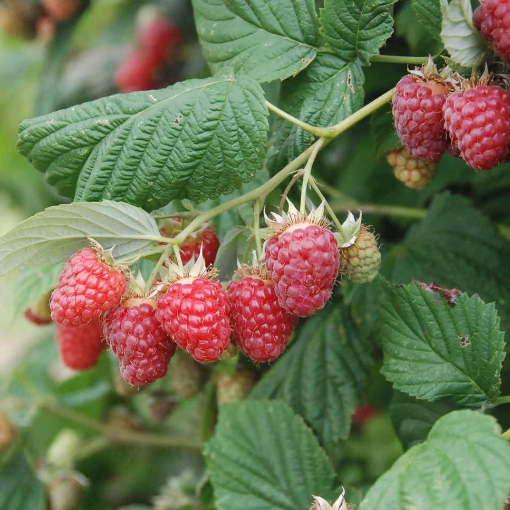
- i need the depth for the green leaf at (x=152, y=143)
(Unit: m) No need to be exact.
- 0.22 m.
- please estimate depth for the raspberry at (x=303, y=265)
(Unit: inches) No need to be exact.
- 8 in.
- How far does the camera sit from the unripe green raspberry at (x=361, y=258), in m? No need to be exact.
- 0.21 m.
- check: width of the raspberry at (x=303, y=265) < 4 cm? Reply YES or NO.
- YES.
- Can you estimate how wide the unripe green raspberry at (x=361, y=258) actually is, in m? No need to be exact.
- 0.01 m.
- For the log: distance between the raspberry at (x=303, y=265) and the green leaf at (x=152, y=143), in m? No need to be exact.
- 0.05 m.
